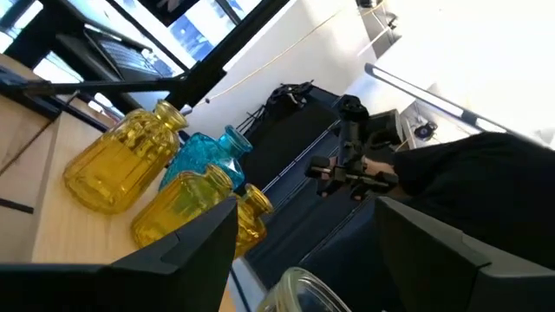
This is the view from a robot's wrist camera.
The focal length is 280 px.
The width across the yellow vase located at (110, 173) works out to 6 cm.
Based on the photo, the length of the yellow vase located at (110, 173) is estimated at 11 cm.
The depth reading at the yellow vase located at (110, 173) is 24 cm.
